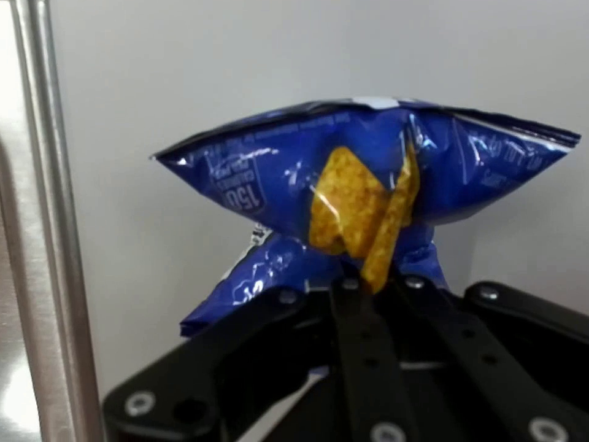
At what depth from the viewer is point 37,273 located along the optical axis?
0.692 ft

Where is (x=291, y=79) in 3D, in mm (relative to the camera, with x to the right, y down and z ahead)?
(-2, -60, 190)

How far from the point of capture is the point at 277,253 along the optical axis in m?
0.15

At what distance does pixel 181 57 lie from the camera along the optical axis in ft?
0.61

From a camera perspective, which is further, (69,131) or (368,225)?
(69,131)

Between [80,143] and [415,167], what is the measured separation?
0.482 feet

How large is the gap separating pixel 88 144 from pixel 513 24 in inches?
7.31

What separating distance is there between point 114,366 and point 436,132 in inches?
7.74

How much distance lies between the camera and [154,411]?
83mm

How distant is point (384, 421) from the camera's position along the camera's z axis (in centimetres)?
7.2

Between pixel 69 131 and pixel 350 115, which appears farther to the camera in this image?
pixel 69 131

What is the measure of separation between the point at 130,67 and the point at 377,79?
104mm

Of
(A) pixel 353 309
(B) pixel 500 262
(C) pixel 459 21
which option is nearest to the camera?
(A) pixel 353 309

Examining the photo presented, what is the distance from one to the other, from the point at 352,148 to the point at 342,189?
1.3 cm

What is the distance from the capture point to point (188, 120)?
0.19 meters

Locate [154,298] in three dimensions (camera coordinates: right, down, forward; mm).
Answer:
(-69, 39, 220)

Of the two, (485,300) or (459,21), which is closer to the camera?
(485,300)

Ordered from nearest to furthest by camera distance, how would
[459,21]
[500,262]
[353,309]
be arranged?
[353,309]
[459,21]
[500,262]

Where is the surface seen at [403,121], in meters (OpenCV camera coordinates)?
(0.031, -0.029, 0.132)

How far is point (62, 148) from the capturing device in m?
0.20

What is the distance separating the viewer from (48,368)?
0.747 feet

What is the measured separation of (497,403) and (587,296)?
0.599 ft

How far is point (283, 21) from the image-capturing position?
0.602 feet
